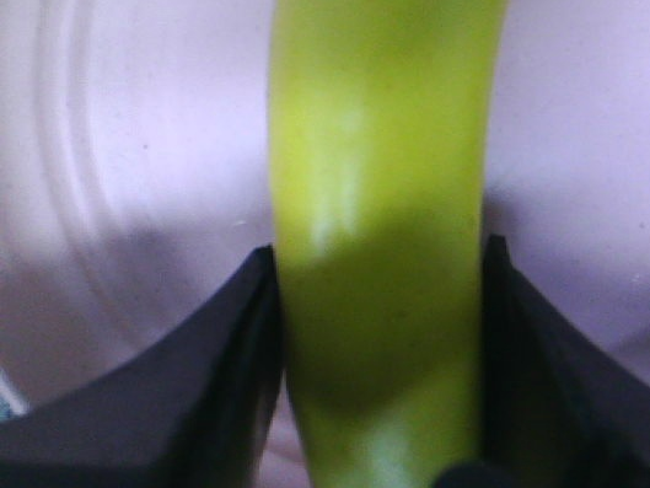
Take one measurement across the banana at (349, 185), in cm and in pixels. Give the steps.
Actual span: about 3.7 cm
Edge pixels: (270, 176), (480, 200)
Apparent span = sqrt((480 - 270)^2 + (200 - 176)^2) = 211 px
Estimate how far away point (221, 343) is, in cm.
8.3
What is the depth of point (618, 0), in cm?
12.7
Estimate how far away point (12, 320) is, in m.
0.112
